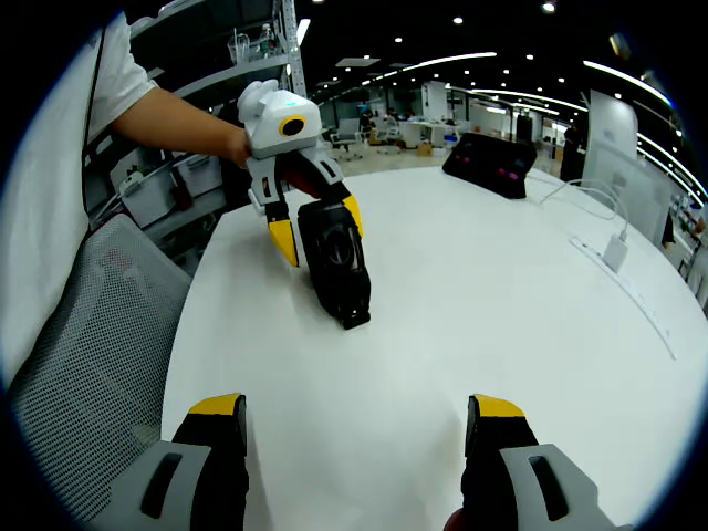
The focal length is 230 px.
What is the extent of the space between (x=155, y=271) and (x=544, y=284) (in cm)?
48.1

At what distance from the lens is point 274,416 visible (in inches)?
5.53

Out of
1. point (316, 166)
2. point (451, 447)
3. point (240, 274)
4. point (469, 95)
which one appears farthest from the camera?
point (469, 95)

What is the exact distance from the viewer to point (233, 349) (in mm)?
190

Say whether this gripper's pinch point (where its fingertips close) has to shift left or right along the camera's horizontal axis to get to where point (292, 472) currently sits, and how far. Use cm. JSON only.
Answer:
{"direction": "left", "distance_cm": 4.5}

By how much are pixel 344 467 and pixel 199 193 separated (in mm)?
1377

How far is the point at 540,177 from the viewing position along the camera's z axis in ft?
1.758

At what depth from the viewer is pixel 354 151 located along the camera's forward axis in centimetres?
414.7

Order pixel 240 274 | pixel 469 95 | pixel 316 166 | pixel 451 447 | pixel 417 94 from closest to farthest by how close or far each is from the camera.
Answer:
pixel 451 447, pixel 316 166, pixel 240 274, pixel 469 95, pixel 417 94

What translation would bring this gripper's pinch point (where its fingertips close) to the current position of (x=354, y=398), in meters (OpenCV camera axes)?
(-0.005, 0.020, 0.023)

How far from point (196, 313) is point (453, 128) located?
15.177ft

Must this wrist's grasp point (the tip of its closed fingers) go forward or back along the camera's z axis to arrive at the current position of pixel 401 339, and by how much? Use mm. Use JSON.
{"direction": "forward", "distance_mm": 58}

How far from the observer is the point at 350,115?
4.506m

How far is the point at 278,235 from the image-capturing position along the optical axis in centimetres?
23.7

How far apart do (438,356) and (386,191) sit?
0.363 metres

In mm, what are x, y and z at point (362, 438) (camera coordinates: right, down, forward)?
(4, 101, 125)

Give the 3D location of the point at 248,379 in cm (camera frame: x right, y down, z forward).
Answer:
(-8.8, 8.1, 16.5)

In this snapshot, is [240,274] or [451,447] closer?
[451,447]

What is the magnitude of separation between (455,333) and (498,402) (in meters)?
0.092

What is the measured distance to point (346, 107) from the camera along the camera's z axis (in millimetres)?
4397

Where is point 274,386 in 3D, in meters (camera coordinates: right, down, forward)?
(-0.063, 0.082, 0.160)

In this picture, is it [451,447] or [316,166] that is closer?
[451,447]

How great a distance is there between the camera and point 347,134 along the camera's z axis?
425.1cm

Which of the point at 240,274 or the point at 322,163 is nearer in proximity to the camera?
the point at 322,163

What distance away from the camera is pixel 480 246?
0.854 ft

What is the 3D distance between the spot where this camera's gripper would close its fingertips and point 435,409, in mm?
54
